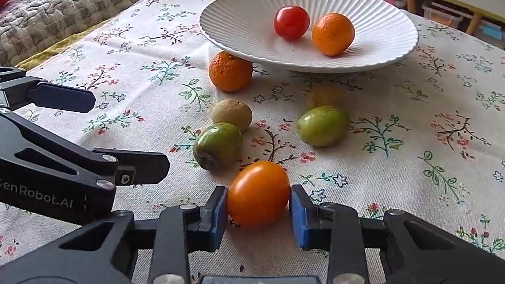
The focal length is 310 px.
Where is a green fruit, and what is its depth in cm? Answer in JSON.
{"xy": [322, 125], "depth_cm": 19.0}
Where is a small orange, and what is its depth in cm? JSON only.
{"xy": [334, 32], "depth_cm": 26.0}
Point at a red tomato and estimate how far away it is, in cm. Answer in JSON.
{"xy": [291, 21], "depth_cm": 29.5}
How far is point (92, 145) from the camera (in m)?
0.207
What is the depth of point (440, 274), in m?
0.052
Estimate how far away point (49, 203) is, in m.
0.090
